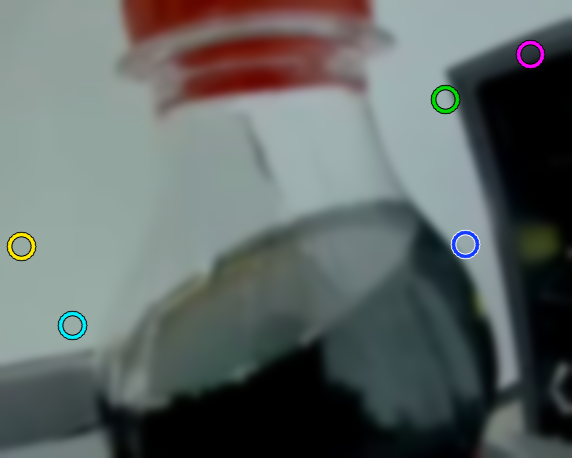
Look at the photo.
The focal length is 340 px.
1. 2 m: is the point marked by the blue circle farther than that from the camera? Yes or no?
No.
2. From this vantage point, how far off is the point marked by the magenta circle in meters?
0.314 m from the camera.
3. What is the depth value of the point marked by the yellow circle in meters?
Depth: 0.840 m.
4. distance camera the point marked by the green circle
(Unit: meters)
Maybe 0.784 m.
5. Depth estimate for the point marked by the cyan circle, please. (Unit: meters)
It's 0.879 m away.
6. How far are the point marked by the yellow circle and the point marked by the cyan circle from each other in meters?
About 0.264 m, straight-line.
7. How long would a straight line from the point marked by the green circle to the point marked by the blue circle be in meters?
Approximately 0.391 m.
